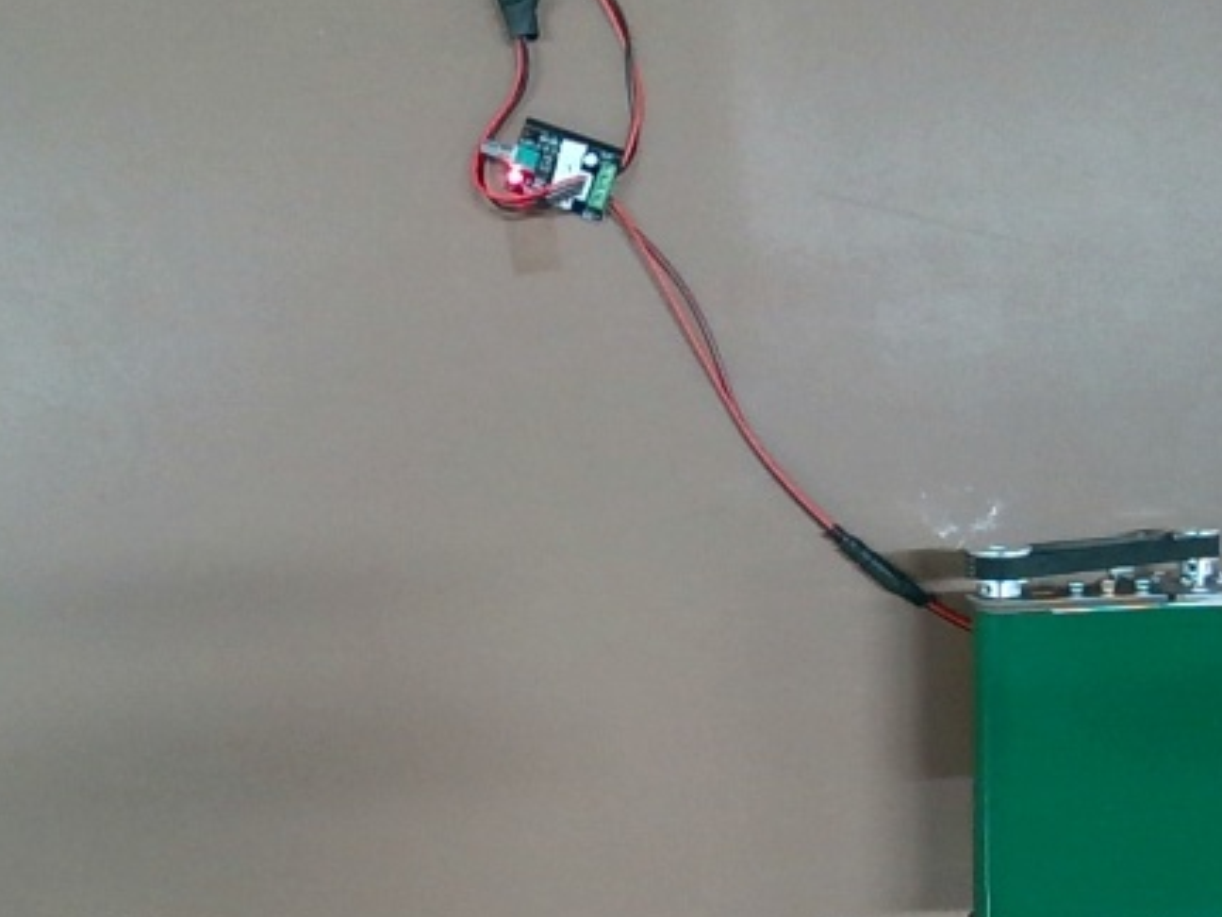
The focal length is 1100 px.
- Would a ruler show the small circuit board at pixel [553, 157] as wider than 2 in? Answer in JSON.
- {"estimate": false}
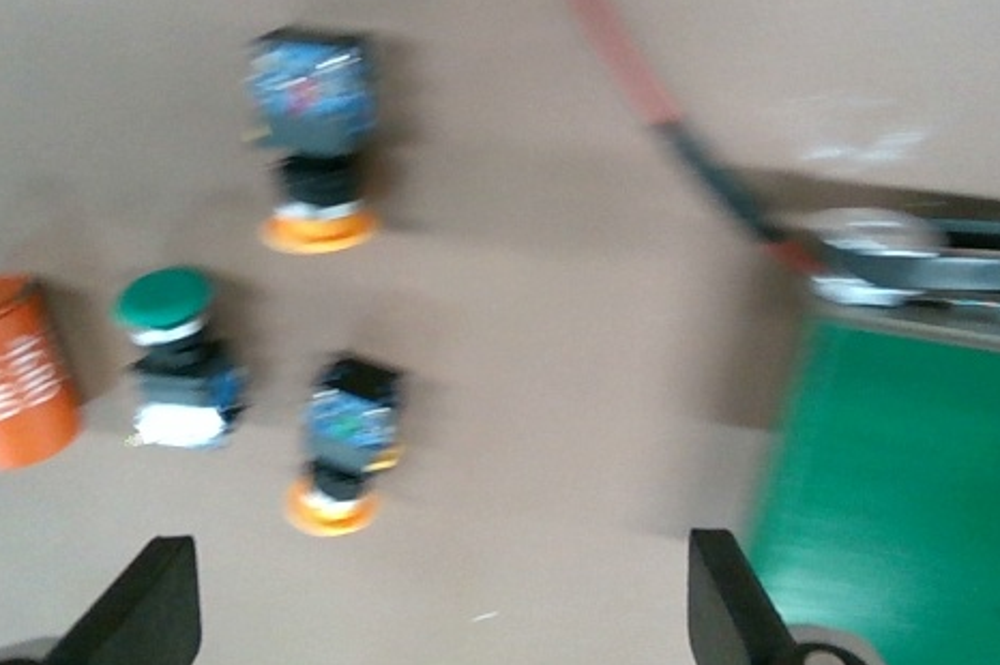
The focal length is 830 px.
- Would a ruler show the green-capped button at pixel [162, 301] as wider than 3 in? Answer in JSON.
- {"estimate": false}
